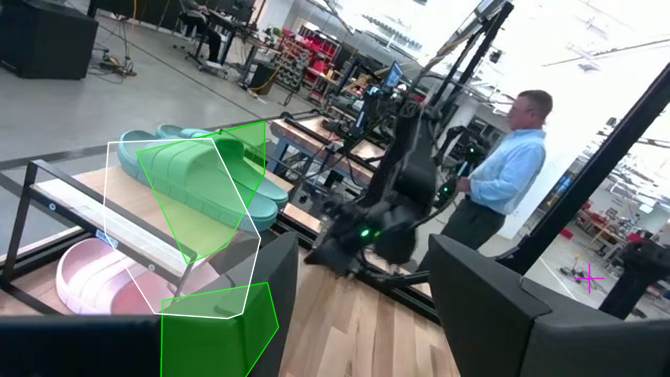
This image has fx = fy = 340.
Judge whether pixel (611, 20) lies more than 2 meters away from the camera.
Yes
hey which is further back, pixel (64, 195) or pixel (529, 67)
pixel (529, 67)
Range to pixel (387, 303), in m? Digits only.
0.8
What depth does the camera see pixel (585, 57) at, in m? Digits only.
4.0
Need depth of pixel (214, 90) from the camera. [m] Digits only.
4.8
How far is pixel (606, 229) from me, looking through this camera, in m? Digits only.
4.3
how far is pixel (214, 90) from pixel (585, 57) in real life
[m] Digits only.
4.8
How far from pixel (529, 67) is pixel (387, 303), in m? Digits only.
4.6
